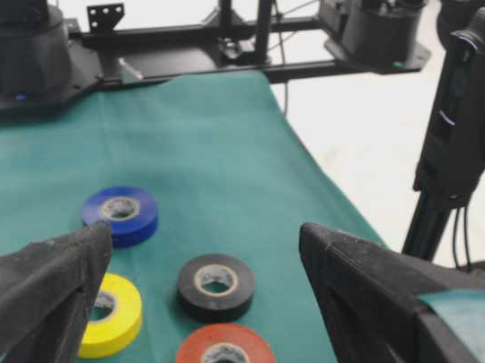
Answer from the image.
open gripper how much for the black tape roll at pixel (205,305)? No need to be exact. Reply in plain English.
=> About 64 mm across.
